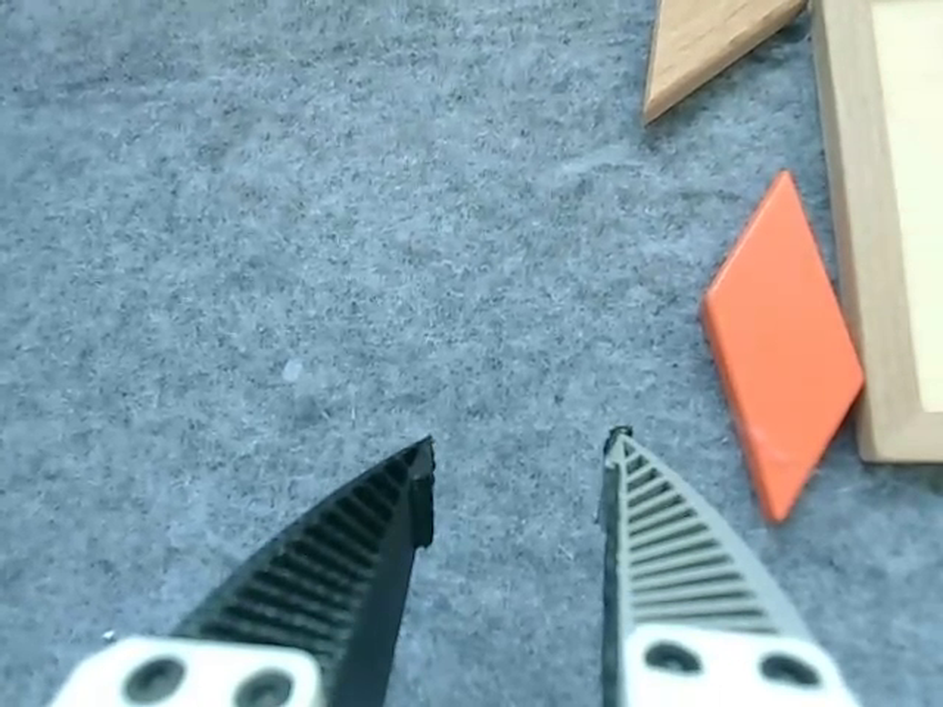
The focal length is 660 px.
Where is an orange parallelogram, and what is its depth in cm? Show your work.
Position in the image: (781, 346)
Opposite edges: (717, 366), (846, 325)
Apparent size = sqrt((846 - 717)^2 + (366 - 325)^2) = 135 px
Actual size ≈ 2.6 cm
Distance = focal length * actual size / apparent size = 660 * 2.6 / 135 = 12.7 cm
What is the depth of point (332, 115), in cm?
17.5
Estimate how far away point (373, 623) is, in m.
0.092
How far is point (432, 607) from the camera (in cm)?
14.5
